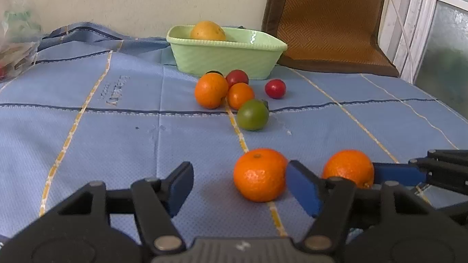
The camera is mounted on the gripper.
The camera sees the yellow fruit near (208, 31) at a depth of 41.5 cm.
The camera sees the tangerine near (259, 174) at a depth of 16.1 cm.
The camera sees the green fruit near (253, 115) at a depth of 23.6 cm.
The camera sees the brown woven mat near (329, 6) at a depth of 54.9 cm.
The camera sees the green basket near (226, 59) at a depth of 33.9 cm.
